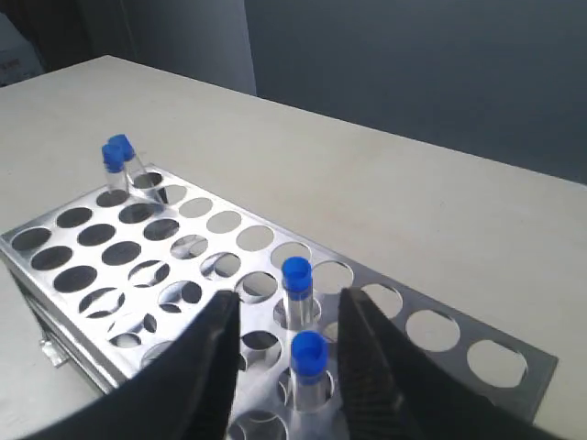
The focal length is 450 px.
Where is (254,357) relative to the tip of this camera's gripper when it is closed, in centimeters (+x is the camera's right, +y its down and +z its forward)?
(-1.5, 3.3, 6.7)

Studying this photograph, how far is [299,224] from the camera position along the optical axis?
392mm

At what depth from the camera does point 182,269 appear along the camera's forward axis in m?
0.235

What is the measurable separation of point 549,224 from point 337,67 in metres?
0.643

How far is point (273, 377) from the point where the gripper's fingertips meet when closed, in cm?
6.7

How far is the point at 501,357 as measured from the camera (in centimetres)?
27.0

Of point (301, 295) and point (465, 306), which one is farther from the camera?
point (465, 306)

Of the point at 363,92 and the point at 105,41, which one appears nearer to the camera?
the point at 363,92

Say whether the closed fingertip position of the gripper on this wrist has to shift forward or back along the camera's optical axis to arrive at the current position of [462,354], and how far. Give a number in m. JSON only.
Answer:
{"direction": "forward", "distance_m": 0.055}

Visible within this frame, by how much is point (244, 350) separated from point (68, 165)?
41.1cm

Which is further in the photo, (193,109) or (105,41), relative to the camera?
(105,41)

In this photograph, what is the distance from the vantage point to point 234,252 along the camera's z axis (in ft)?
0.793

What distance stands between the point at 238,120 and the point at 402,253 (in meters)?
0.312

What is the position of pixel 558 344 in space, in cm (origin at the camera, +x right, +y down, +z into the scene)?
(16.0, 8.6, 27.5)

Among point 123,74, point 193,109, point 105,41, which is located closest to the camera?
point 193,109

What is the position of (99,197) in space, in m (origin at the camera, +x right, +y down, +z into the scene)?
(-0.126, -0.002, 0.296)

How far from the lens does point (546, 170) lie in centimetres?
72.9

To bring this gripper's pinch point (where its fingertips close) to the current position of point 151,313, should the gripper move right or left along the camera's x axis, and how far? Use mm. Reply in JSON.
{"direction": "left", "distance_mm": 64}

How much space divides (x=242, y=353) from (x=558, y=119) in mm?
671

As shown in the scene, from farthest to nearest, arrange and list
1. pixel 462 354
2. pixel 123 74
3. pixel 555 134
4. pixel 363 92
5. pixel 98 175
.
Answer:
pixel 363 92 → pixel 123 74 → pixel 555 134 → pixel 98 175 → pixel 462 354

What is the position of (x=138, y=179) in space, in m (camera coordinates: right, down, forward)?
(-0.104, -0.015, 0.304)

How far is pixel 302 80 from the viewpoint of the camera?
1.021 meters

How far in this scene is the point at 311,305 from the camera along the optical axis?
18.8cm

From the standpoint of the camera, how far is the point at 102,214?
279 millimetres

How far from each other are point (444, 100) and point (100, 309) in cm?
71.8

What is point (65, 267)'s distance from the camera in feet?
0.788

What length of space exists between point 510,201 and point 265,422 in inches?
12.54
